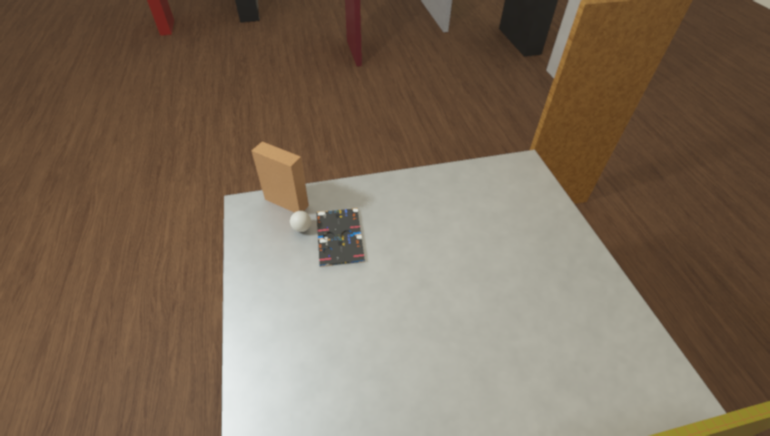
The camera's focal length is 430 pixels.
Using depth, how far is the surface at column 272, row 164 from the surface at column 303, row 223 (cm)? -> 17.4 cm
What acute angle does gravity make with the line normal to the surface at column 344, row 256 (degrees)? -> 1 deg
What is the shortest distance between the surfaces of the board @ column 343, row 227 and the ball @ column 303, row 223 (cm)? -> 1.8 cm
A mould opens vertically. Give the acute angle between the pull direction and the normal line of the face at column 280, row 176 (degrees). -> 90 deg
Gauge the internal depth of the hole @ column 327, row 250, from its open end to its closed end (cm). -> 0.5 cm
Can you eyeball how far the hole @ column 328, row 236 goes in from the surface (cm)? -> 0.7 cm
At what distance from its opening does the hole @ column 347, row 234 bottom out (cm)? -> 0.5 cm
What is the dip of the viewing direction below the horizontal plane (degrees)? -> 48 deg
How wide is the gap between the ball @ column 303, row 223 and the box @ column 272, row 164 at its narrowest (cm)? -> 2.1 cm
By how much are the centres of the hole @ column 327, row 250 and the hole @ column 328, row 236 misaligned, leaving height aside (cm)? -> 4.8 cm
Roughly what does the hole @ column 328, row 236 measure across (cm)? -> 3.2 cm
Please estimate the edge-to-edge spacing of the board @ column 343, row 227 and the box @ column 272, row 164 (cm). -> 3.7 cm
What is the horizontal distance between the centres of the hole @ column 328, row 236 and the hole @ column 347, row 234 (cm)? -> 5.0 cm
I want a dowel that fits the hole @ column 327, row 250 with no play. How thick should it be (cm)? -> 2.4 cm
